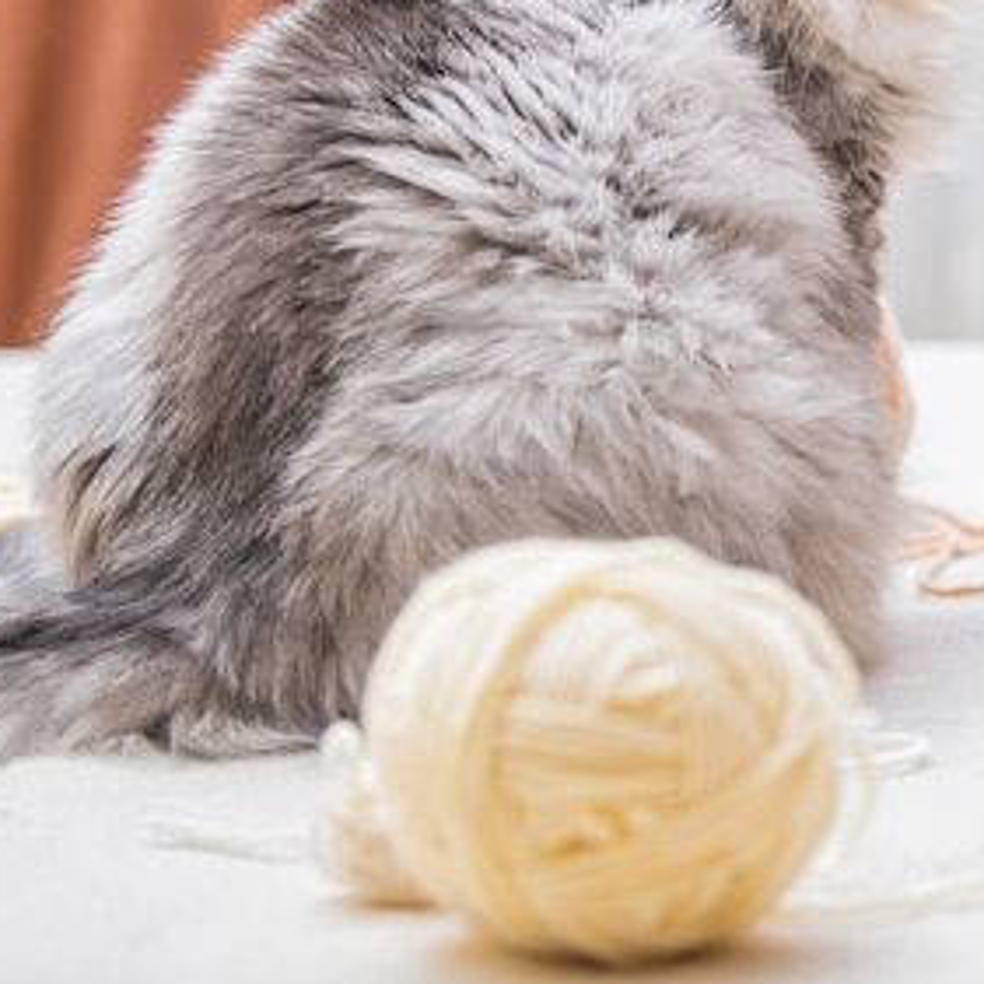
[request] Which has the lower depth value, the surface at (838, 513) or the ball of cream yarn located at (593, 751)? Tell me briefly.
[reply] It's the ball of cream yarn located at (593, 751).
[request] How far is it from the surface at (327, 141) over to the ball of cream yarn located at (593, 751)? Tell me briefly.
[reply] Roughly 0.36 meters in a straight line.
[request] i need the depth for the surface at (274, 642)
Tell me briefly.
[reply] Approximately 1.39 meters.
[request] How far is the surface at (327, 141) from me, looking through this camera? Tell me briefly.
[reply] Looks like 1.46 meters.
